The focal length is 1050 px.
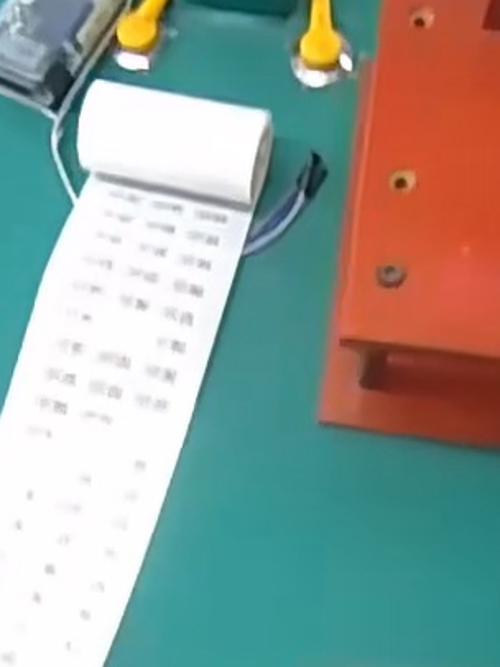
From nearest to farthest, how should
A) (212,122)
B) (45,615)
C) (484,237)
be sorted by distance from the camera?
(484,237)
(45,615)
(212,122)

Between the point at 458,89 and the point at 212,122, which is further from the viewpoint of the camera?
the point at 212,122

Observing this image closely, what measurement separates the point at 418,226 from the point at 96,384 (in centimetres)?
14.0

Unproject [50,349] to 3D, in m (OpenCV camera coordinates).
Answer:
(-0.071, 0.006, 0.374)

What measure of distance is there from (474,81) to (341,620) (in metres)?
0.186

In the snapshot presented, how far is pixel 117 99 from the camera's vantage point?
1.259 ft

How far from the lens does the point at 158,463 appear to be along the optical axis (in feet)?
1.212

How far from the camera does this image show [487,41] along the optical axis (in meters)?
0.312

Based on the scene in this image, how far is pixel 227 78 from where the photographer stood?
0.426 metres

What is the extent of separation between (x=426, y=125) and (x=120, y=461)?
0.516ft

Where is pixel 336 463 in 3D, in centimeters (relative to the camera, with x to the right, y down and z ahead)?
(3.1, 4.6, 37.0)

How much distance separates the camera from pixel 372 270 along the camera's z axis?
0.289 m

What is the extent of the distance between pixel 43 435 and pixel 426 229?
0.162 metres

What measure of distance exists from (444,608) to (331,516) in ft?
0.167

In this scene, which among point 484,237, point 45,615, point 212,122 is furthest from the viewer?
point 212,122

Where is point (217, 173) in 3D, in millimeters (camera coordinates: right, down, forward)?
(-12, -58, 385)

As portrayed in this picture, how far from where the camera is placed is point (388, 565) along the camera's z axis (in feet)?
1.205

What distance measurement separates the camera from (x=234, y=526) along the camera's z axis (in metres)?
0.363

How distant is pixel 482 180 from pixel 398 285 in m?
0.041

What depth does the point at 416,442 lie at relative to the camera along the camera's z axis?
0.371 metres

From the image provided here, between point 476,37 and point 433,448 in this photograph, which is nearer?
point 476,37

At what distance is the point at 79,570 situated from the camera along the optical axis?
0.356 metres

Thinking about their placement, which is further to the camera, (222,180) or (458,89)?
(222,180)
